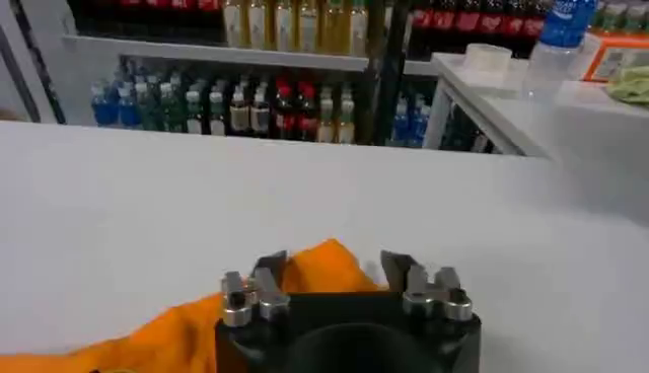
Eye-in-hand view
What's the camera depth reading for the surface at (79, 95)?
Answer:
1081 millimeters
What's the camera depth reading for the surface at (148, 197)?
Answer:
257 millimeters
What's the camera depth reading for the surface at (118, 253)?
Answer:
210 millimeters
What's the camera depth reading for the surface at (464, 103)?
Answer:
680 millimeters
What's the camera depth reading for the surface at (39, 45)?
Answer:
916 millimeters
What's the camera depth reading for the surface at (137, 329)?
Answer:
172 millimeters
I'm checking: the surface at (101, 157) further than 600 millimeters from the camera? Return a boolean.
Answer:
false
